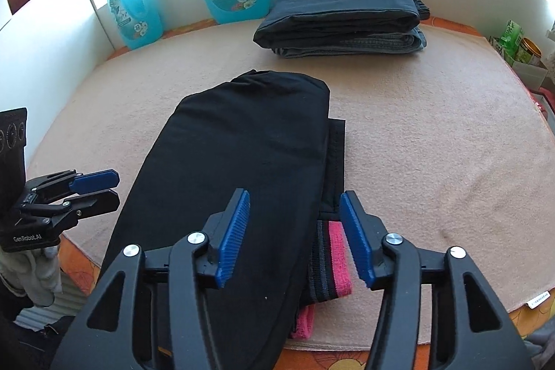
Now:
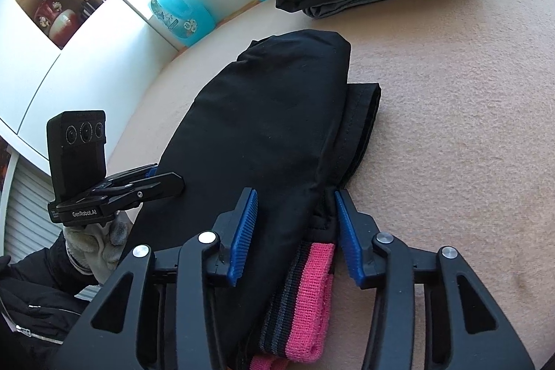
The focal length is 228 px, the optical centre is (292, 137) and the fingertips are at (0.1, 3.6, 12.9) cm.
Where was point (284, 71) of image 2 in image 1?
[287, 99]
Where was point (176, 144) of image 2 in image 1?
[165, 145]
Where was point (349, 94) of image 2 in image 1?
[331, 125]
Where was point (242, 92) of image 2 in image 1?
[244, 108]
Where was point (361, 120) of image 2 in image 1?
[340, 143]
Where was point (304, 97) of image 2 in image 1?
[307, 122]
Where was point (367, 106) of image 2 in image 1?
[342, 134]
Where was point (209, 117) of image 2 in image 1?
[204, 125]
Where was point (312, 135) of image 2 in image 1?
[313, 151]
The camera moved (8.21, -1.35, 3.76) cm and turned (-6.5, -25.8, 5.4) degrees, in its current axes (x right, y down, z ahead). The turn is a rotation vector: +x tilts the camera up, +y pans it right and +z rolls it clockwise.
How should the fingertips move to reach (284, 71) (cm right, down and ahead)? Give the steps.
Same point in image 1: (287, 99)
Lens distortion: small
Corrected for the turn = (287, 99) rotated by (6.5, 25.8, -5.4) degrees = (392, 62)
Disparity in x = 392 - 284 = 108 px
Pixels from centre = 392 - 292 = 100 px
Depth = (focal length * move right - pixels from centre * move ahead) / disparity = (228 * 8.21 - 100 * 3.76) / 108 = (1871.88 - 376) / 108 = 1495.88 / 108 = 13.9 cm
Right of the camera = (x - centre x) * depth / focal length = (284 - 292) * 13.9 / 228 = -0.5 cm
Down from the camera = (y - centre y) * depth / focal length = (71 - 137) * 13.9 / 228 = -4.0 cm
Offset = (right, down, depth) - fingertips = (-0.5, -4.0, 13.9) - (0.1, 3.6, 12.9) = (-0.6, -7.6, 1.0) cm
Would closing now pinch that exact spot? no
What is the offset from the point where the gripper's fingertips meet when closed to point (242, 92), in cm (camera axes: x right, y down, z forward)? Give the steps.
Same point in image 1: (244, 108)
Lens distortion: small
Corrected for the turn = (244, 108) rotated by (6.5, 25.8, -5.4) degrees = (345, 80)
Disparity in x = 345 - 242 = 103 px
Pixels from centre = 345 - 292 = 53 px
Depth = (focal length * move right - pixels from centre * move ahead) / disparity = (228 * 8.21 - 53 * 3.76) / 103 = (1871.88 - 199.28) / 103 = 1672.6 / 103 = 16.2 cm
Right of the camera: about -3.7 cm
Down from the camera: about -3.3 cm
Offset = (right, down, depth) - fingertips = (-3.7, -3.3, 16.2) - (0.1, 3.6, 12.9) = (-3.8, -6.9, 3.3) cm
Would closing now pinch that exact spot? no
